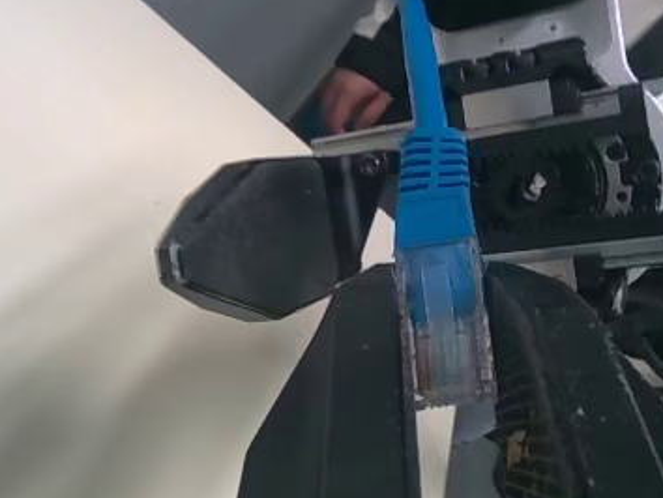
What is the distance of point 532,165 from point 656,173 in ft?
0.093

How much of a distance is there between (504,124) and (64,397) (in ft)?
0.674

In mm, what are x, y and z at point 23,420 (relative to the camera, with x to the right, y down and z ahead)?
(-110, 62, 276)

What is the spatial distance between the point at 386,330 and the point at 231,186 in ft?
0.201

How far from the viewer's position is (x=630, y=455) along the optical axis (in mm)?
63

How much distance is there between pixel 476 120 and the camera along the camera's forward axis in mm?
182

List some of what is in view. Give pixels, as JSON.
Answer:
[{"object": "blue cable", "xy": [433, 259]}]

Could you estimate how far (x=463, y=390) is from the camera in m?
0.091

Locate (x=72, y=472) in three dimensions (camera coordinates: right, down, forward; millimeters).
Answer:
(-92, 80, 273)

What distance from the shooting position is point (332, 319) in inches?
3.23

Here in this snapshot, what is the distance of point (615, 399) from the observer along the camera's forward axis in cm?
6.7

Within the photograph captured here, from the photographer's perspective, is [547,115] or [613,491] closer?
[613,491]

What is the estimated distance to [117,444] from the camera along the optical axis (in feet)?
0.969

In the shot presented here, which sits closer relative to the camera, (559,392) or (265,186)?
(559,392)

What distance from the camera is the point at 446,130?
120 millimetres

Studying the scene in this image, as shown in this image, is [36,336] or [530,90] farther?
[36,336]

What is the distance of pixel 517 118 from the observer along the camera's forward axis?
0.177 m
